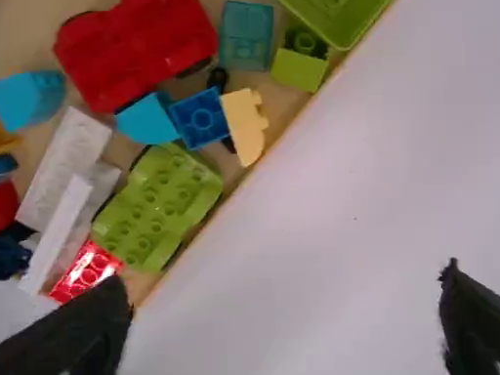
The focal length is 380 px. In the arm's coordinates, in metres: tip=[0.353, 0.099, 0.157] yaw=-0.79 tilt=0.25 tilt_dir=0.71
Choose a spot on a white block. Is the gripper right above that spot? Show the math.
White block: at (65, 166)
Where the gripper would land: (279, 149)
Error right in the image ≈ -0.148 m
Error up in the image ≈ -0.007 m
Image right, in the arm's axes = (cos(yaw), sin(yaw)) = (cos(-0.79), sin(-0.79)) = (0.704, -0.710)
Image up, in the arm's axes = (-sin(yaw), cos(yaw)) = (0.710, 0.704)
Move = error right × image right + error up × image up = -0.148 × (0.704, -0.710) + (-0.007) × (0.710, 0.704) = (-0.109, 0.100) m
New position = tip + move = (0.353, 0.099) + (-0.109, 0.100) = (0.244, 0.199) m
Length of the move = √((-0.109)² + 0.100²) = 0.148 m
Lined up (within 0.02 m)? 0.148 ≥ 0.02, so no
